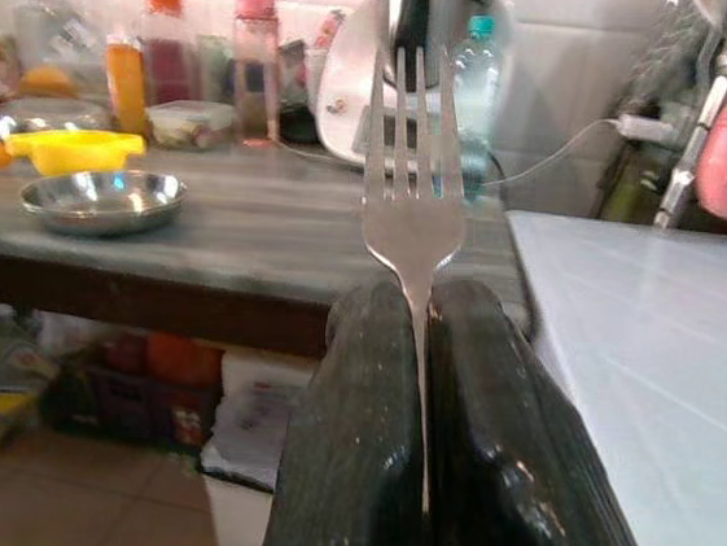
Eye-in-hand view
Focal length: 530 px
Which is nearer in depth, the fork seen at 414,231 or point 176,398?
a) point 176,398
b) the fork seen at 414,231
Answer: b
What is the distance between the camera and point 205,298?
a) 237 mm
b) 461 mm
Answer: b
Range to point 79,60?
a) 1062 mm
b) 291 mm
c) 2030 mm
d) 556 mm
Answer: a
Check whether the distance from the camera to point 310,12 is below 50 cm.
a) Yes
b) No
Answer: b
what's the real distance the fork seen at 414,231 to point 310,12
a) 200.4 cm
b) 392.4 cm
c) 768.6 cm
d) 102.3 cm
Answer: d
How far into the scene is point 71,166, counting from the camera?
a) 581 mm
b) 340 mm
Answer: a
